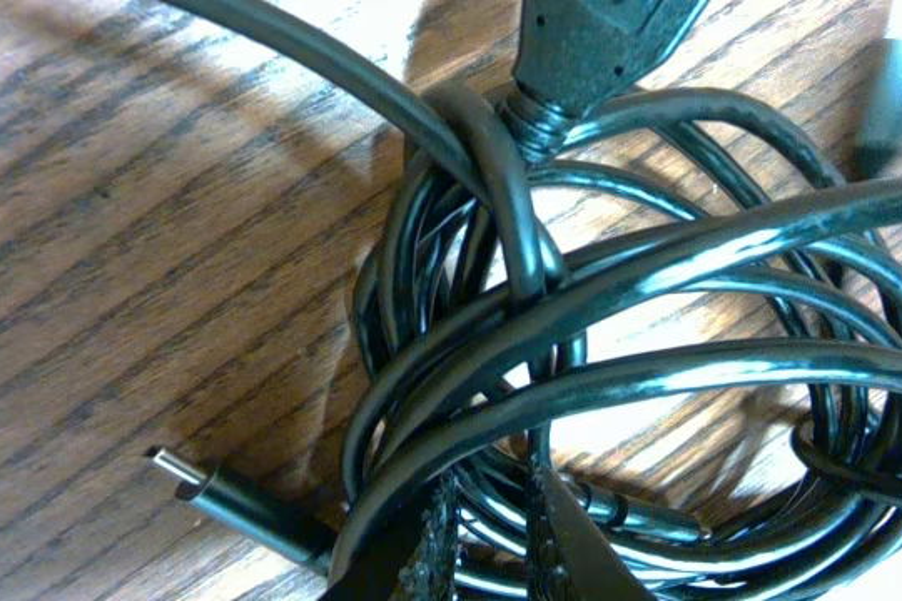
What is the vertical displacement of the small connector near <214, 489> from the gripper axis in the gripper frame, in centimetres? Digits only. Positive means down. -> -1.0
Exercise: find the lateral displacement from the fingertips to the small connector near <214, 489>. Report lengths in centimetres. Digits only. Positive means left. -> 4.2
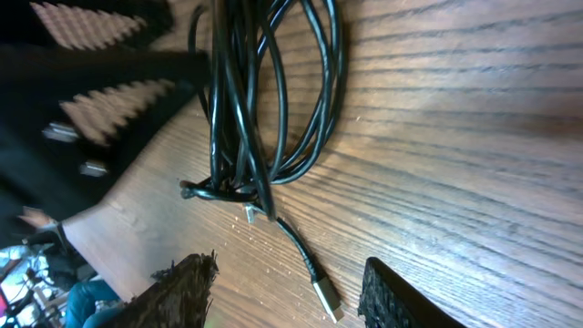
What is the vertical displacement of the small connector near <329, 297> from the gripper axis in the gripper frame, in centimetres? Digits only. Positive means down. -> 8.8
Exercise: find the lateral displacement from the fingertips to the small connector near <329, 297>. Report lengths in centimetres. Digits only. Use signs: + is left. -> -2.6
